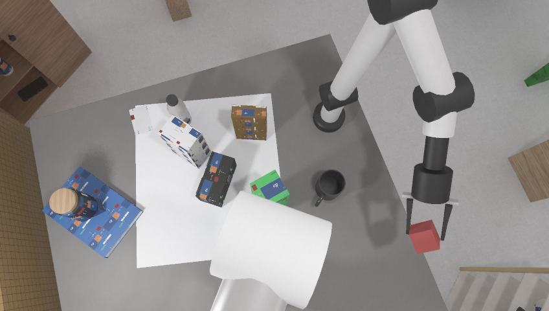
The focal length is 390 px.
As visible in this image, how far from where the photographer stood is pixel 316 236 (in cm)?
38.4

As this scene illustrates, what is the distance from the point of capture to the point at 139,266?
1.048m

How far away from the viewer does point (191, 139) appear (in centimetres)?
96.7

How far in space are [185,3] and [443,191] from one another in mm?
1949

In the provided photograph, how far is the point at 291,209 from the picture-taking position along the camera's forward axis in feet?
1.350

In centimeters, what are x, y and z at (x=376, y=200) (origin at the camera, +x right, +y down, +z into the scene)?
(29.3, 12.9, 110.8)

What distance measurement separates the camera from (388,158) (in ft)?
6.964

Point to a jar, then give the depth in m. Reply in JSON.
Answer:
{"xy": [73, 204], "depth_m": 0.901}

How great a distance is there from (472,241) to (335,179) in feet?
4.231

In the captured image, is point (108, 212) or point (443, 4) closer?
point (108, 212)

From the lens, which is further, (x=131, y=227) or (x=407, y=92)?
(x=407, y=92)

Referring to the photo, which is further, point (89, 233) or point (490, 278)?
point (490, 278)

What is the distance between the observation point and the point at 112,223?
1054 millimetres

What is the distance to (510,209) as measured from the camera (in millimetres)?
2056

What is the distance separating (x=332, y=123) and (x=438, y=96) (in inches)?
18.74

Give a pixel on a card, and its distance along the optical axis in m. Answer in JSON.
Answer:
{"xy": [140, 120], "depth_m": 1.162}

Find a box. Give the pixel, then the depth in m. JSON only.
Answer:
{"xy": [270, 188], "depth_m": 0.897}

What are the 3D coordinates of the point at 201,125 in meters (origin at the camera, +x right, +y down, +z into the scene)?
(-0.219, -0.091, 1.162)

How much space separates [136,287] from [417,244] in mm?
727

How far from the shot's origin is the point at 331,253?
106.6 cm
